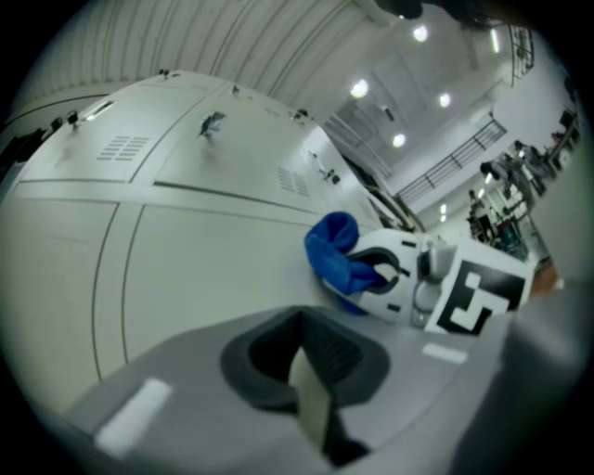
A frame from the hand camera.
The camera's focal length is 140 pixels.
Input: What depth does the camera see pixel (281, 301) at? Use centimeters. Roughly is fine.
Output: 14
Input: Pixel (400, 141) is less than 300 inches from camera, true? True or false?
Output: True.
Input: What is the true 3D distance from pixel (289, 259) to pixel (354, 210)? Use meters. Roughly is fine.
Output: 0.28
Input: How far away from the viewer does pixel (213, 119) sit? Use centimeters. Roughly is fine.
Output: 23
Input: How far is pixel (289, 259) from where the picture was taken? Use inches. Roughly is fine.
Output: 7
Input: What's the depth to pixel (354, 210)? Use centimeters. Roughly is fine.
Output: 37
